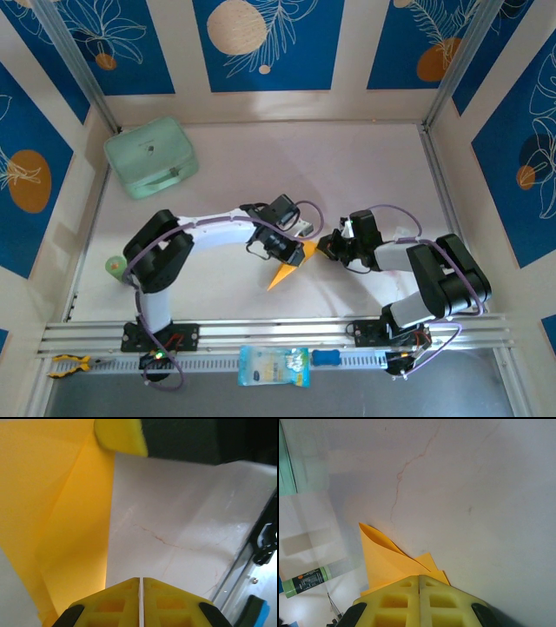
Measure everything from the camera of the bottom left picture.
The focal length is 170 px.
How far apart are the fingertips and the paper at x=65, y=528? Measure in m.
roughly 0.06 m
